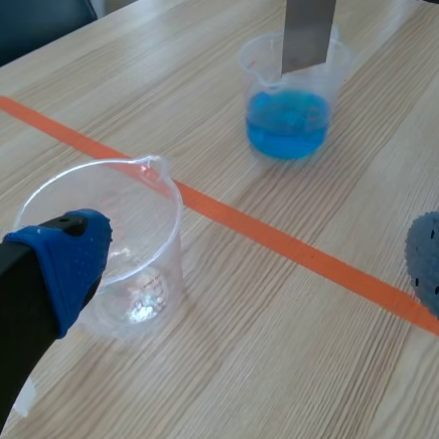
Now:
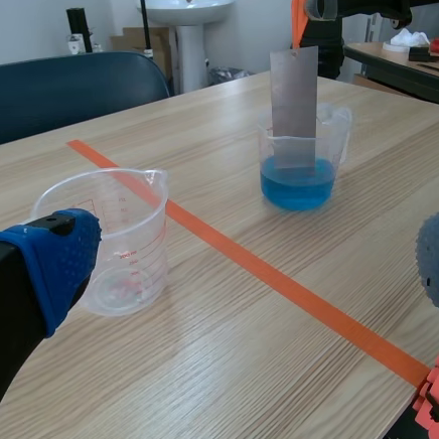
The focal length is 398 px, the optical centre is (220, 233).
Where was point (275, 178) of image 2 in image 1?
[268, 128]
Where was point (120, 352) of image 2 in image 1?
[157, 377]
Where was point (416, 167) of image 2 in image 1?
[399, 83]
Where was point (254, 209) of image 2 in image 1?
[245, 164]
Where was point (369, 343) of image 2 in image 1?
[411, 310]
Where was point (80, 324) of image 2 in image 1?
[98, 352]
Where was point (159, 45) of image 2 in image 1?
out of view
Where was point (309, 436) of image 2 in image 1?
[385, 430]
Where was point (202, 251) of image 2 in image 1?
[206, 228]
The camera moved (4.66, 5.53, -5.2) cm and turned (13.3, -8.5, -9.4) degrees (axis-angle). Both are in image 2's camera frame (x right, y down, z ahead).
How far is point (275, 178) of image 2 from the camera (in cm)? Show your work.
In image 1: (268, 128)
Lens distortion: small
With the camera's turn undone = (268, 128) rotated by (-13.3, 8.5, 9.4) degrees = (336, 235)
Disparity in x = 336 - 275 = 61 px
Pixels from centre = 336 - 220 = 116 px
Depth = (focal length * move right - pixels from centre * move ahead) / disparity = (398 * 4.66 - 116 * (-5.2)) / 61 = (1854.68 - (-603.2)) / 61 = 2457.88 / 61 = 40.3 cm
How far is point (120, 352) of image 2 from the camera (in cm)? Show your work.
In image 1: (157, 377)
Lens distortion: small
With the camera's turn undone = (157, 377) rotated by (-13.3, 8.5, 9.4) degrees = (180, 480)
Disparity in y = 480 - 352 = 128 px
Pixels from centre = 480 - 233 = 247 px
Depth = (focal length * move down - pixels from centre * move ahead) / disparity = (398 * 5.53 - 247 * (-5.2)) / 128 = (2200.94 - (-1284.4)) / 128 = 3485.34 / 128 = 27.2 cm
